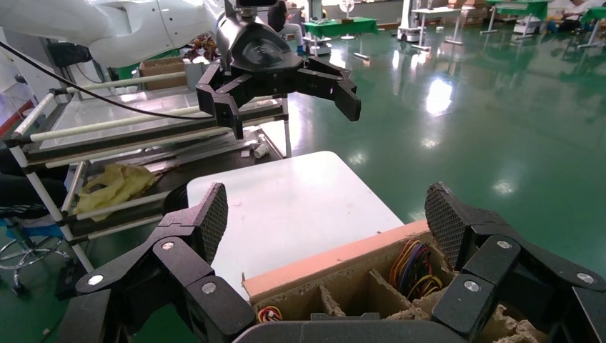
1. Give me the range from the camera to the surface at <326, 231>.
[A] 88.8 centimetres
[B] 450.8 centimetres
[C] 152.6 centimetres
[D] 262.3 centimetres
A
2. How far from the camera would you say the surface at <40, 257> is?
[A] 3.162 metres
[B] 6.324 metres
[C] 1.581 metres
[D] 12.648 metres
C
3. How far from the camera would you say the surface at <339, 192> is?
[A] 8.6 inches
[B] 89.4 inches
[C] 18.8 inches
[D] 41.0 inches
D
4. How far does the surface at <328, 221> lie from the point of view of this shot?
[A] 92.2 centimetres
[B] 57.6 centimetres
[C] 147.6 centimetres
A
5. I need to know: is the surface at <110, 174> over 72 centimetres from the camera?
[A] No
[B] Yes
B
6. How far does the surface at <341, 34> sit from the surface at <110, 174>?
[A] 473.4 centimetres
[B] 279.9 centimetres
A
